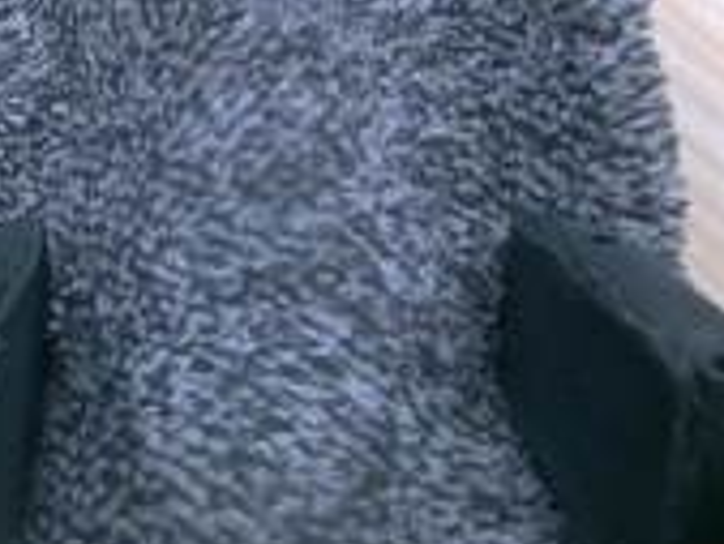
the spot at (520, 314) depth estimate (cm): 9.2
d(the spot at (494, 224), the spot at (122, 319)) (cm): 3.8
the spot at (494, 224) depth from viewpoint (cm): 9.6
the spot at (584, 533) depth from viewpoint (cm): 8.4
